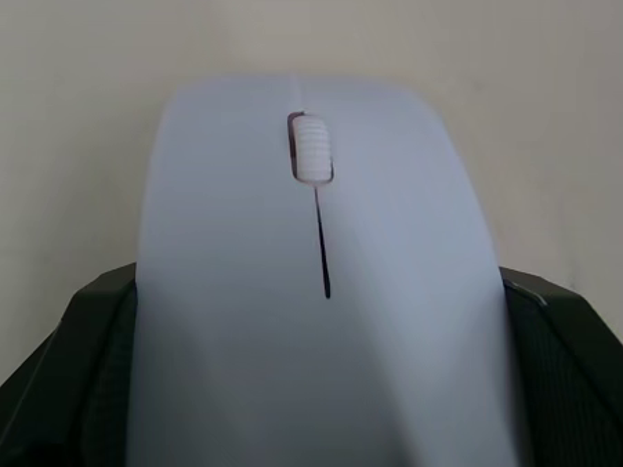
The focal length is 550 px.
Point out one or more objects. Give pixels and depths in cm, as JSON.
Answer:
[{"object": "mouse", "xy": [321, 347], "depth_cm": 7.7}]

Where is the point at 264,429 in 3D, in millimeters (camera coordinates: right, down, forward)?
(-6, 26, 72)

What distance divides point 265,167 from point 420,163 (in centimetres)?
2.8

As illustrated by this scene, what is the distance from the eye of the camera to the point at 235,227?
0.09m

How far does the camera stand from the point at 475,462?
2.93 inches

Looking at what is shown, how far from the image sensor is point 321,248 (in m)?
0.08

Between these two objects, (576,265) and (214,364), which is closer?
(214,364)

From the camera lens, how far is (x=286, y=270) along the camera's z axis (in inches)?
3.21

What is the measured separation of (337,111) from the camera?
10.0 centimetres

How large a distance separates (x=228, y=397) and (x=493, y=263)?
1.85 inches

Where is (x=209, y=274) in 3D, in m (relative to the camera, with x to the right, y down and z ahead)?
(-0.015, 0.006, 0.081)

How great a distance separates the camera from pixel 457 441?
0.244ft

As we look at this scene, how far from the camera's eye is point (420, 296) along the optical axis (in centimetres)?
8.2

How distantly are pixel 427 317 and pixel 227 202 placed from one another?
35mm

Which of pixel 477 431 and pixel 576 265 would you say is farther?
pixel 576 265

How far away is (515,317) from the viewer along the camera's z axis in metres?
0.09
